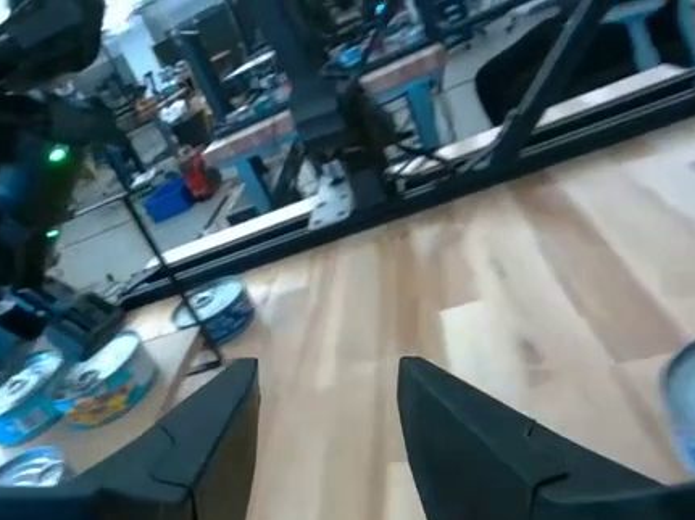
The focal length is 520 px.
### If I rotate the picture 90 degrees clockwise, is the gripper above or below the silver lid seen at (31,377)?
Below.

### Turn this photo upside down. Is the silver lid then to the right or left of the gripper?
Right.

